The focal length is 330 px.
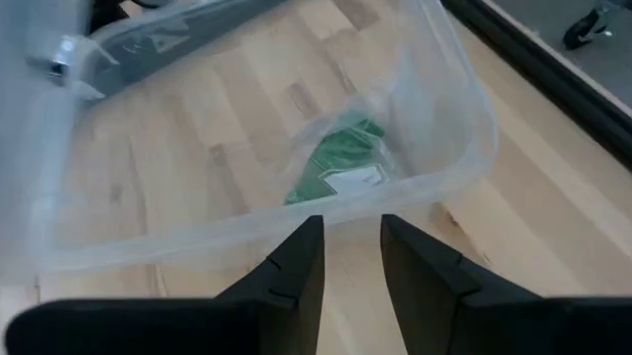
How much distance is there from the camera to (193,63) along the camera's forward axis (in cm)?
44.2

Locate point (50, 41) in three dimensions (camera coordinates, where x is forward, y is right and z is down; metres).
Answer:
(0.369, -0.294, -0.151)

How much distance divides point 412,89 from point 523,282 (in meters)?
0.209

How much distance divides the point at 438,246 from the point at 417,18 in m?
0.384

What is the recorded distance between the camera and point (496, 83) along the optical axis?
333 mm

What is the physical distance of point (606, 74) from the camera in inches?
44.85

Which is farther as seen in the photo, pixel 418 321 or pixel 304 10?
pixel 304 10

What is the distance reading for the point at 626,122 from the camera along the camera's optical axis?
274 mm

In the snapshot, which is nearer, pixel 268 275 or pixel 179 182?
pixel 268 275

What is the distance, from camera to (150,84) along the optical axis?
0.444m

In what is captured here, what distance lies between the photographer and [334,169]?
0.332 meters

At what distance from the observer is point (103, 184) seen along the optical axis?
1.290 feet

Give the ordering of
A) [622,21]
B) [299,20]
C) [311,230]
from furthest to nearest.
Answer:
[622,21], [299,20], [311,230]

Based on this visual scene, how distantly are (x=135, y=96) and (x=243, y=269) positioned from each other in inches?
11.44

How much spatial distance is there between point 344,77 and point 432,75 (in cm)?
9.5

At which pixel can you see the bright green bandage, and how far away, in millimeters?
(343,157), 335 millimeters

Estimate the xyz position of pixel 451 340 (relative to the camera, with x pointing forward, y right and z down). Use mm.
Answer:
(61, 25, 30)

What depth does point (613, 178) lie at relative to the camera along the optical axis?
10.72 inches
